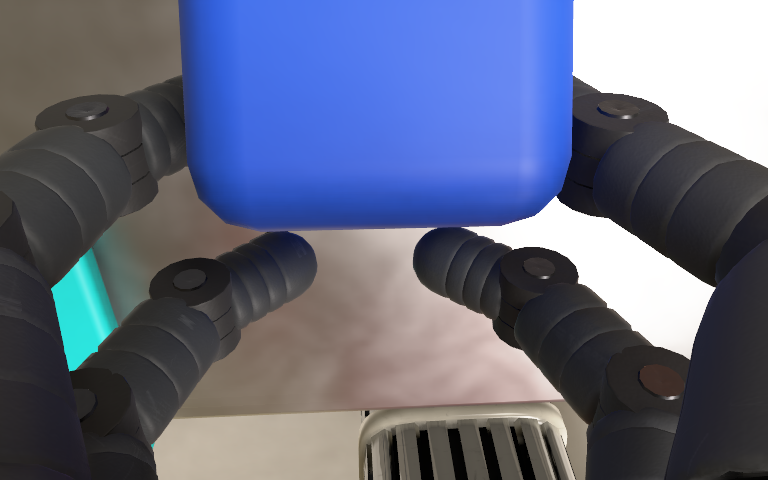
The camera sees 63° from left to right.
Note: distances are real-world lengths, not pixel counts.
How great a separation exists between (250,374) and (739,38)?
0.293 metres

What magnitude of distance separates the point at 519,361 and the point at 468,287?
246mm

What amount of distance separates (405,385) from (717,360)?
0.318m

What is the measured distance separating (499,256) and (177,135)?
0.069 metres

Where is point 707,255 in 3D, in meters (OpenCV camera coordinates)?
(0.044, 0.002, 0.084)

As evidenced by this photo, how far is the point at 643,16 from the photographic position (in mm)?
250

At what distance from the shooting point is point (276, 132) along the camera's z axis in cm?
7.9

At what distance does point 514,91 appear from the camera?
0.260ft

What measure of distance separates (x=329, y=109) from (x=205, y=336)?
59mm

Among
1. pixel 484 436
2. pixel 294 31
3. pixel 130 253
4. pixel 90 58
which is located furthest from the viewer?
pixel 484 436

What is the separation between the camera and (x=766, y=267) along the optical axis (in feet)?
0.223

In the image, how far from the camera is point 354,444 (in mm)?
1760

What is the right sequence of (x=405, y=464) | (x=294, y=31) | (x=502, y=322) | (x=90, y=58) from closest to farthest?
(x=294, y=31), (x=502, y=322), (x=90, y=58), (x=405, y=464)

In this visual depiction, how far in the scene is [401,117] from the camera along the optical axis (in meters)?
0.079

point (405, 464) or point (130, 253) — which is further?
point (405, 464)

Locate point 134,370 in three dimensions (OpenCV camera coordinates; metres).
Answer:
(-0.042, 0.022, 0.105)

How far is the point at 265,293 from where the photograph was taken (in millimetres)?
131

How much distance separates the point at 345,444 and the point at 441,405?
57.61 inches

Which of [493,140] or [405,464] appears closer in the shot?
[493,140]

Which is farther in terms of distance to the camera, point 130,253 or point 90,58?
point 130,253

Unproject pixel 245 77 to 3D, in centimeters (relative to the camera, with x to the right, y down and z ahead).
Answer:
(-1.7, -2.0, 7.8)

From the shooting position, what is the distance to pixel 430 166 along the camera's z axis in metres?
0.080

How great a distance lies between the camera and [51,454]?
0.052 meters
